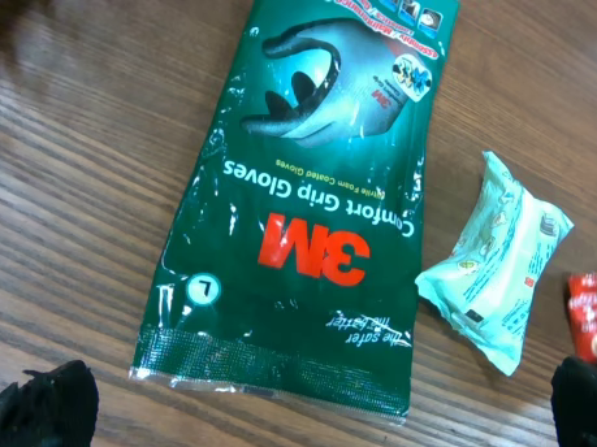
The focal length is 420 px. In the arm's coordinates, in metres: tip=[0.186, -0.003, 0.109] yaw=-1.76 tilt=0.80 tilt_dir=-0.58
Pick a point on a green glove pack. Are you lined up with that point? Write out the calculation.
Green glove pack: at (282, 307)
Going straight down, the gripper lands at: (239, 364)
Gap right in the image ~ 0.019 m
Gap up in the image ~ 0.028 m
Image right, in the arm's axes = (cos(yaw), sin(yaw)) = (cos(-1.76), sin(-1.76)) = (-0.188, -0.982)
Image up, in the arm's axes = (-sin(yaw), cos(yaw)) = (0.982, -0.188)
Move = gap right * image right + gap up * image up = 0.019 * (-0.188, -0.982) + 0.028 * (0.982, -0.188) = (0.024, -0.024) m
Target = tip + move = (0.186, -0.003) + (0.024, -0.024) = (0.210, -0.027) m
Length of the move = sqrt(0.024**2 + (-0.024)**2) = 0.034 m
Lined up (within 0.02 m)? 0.034 >= 0.02, so no
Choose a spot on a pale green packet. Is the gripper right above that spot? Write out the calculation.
Pale green packet: at (479, 285)
Going straight down, the gripper lands at: (239, 364)
Gap right in the image ~ 0.131 m
Gap up in the image ~ 0.045 m
Image right, in the arm's axes = (cos(yaw), sin(yaw)) = (cos(-1.76), sin(-1.76)) = (-0.188, -0.982)
Image up, in the arm's axes = (-sin(yaw), cos(yaw)) = (0.982, -0.188)
Move = gap right * image right + gap up * image up = 0.131 * (-0.188, -0.982) + 0.045 * (0.982, -0.188) = (0.020, -0.137) m
Target = tip + move = (0.186, -0.003) + (0.020, -0.137) = (0.206, -0.140) m
Length of the move = sqrt(0.020**2 + (-0.137)**2) = 0.138 m
Lined up (within 0.02 m)? 0.138 >= 0.02, so no
